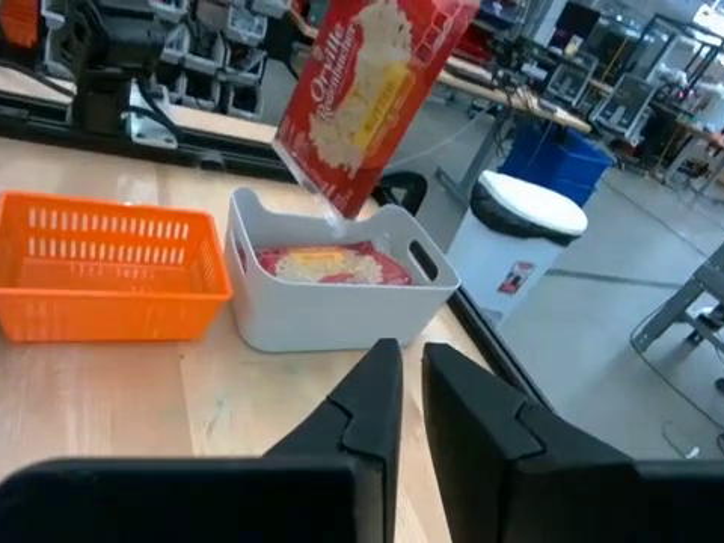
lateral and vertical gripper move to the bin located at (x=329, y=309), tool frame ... left: 4 cm, down: 10 cm
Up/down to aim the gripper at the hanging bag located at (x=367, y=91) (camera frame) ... up
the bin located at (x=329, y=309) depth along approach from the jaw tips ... 25 cm
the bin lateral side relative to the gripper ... left
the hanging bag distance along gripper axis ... 25 cm
